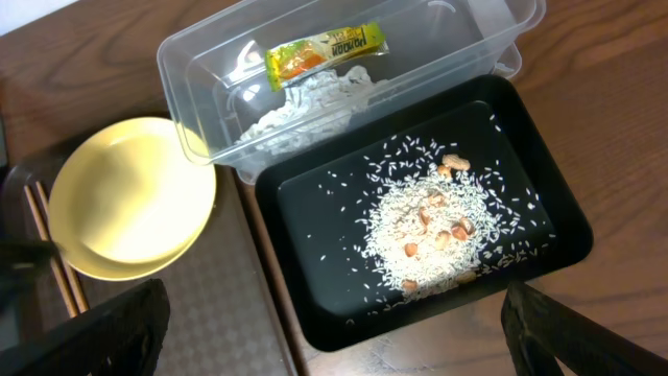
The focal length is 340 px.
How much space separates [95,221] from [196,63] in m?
0.237

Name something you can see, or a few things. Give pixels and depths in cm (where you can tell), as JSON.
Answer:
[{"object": "rice scraps", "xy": [432, 230], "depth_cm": 34.3}, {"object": "black tray", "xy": [313, 272], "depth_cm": 35.9}, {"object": "yellow plate", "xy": [129, 198], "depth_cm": 40.7}, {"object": "clear tub", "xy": [459, 52]}, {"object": "tissue", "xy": [303, 99], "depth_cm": 37.1}, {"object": "snack wrapper", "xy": [326, 52], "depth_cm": 36.6}]

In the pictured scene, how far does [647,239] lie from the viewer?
31.5 centimetres

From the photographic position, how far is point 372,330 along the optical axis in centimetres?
33.3

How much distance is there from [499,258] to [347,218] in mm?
155

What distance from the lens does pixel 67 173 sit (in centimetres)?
41.9

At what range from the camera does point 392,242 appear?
0.348 m

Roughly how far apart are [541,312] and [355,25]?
37.4cm

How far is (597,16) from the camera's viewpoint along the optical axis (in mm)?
355

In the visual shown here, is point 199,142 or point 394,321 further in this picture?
point 394,321

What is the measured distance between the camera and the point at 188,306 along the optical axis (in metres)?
0.378

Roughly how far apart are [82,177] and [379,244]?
377mm

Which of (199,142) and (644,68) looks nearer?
(199,142)

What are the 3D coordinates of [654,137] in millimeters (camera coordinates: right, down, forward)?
(316, -48, 327)

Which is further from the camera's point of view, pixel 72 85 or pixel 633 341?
pixel 72 85

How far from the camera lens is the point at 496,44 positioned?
271mm

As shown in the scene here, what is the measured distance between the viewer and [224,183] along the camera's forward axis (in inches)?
15.43

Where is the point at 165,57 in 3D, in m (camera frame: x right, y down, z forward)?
(-0.151, -0.117, 0.307)
